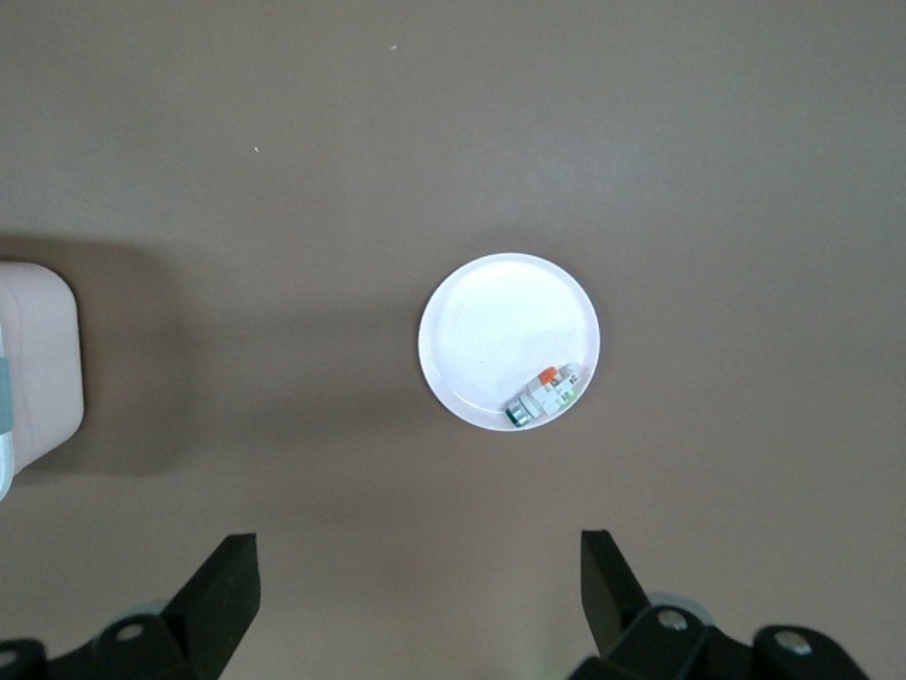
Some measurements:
1. Compute the distance along the gripper's forward axis from the finger tips to the white plate located at (507, 318). Report lengths in millimeters.
approximately 411 millimeters
2. Q: in the gripper's frame, how should the end effector translate to align with the white plate located at (507, 318), in millimeters?
right 68 millimeters; up 37 millimeters
